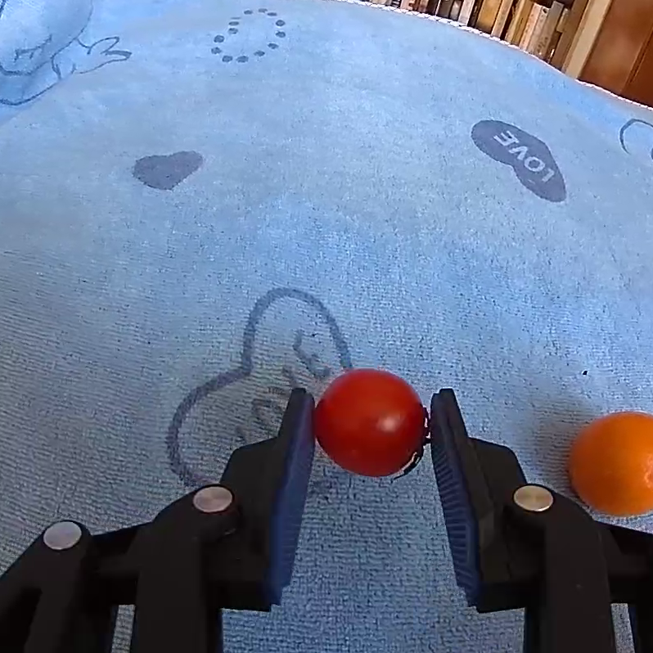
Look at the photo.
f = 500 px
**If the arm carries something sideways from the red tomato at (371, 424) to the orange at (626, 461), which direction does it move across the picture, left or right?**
Right.

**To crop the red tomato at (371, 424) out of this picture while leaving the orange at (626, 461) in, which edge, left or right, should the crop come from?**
Left.

